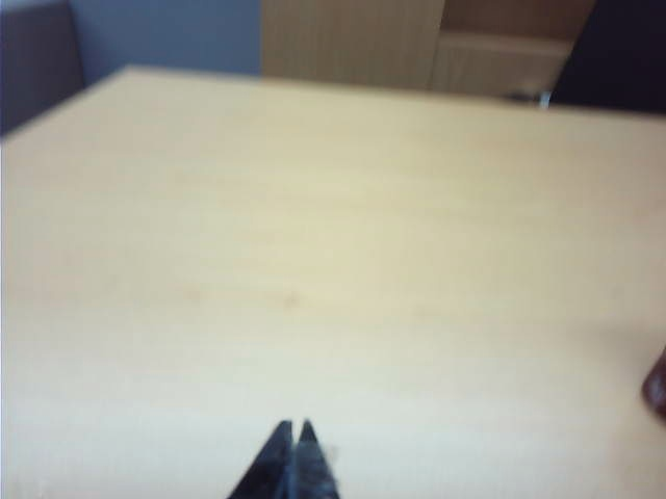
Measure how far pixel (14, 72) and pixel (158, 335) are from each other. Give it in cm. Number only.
170.8
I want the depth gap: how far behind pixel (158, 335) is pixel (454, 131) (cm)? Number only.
39.9
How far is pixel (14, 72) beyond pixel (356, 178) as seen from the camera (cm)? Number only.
102.4
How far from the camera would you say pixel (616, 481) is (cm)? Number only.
24.2
